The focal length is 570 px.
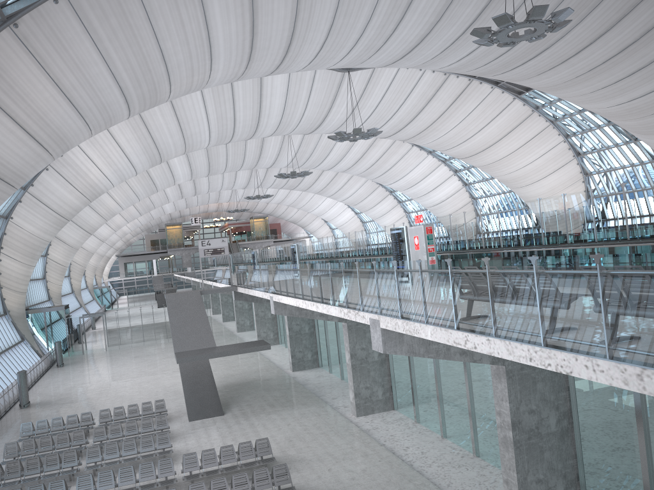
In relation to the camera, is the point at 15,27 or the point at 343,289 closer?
the point at 343,289

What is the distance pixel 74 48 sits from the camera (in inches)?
840

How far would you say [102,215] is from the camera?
58.9m

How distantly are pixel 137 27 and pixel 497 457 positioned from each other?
782 inches

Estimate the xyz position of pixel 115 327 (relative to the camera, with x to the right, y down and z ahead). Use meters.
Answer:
(-17.36, 6.80, 46.59)

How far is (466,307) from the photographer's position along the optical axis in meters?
8.05

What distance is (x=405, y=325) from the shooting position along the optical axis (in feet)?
33.1

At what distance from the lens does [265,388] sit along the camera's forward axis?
2733cm

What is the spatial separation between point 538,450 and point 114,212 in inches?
2202

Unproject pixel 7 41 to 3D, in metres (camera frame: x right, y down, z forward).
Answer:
(-11.13, -7.08, 19.71)

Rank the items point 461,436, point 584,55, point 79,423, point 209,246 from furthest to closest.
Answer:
point 584,55 → point 209,246 → point 79,423 → point 461,436

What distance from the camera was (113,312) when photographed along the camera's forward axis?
153 feet

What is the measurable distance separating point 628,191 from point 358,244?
17324 mm

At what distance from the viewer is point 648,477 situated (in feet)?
34.9

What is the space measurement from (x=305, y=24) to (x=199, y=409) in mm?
17835

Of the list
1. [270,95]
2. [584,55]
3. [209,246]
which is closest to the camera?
[209,246]

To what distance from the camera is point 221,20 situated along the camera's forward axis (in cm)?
2391

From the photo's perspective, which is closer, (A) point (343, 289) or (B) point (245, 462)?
(A) point (343, 289)

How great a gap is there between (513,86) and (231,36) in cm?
2746

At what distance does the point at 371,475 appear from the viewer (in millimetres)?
15764

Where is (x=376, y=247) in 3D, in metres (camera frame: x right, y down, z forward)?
(2.36, 0.11, 27.05)

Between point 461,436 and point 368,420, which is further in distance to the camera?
point 368,420

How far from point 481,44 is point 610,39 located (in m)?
12.2
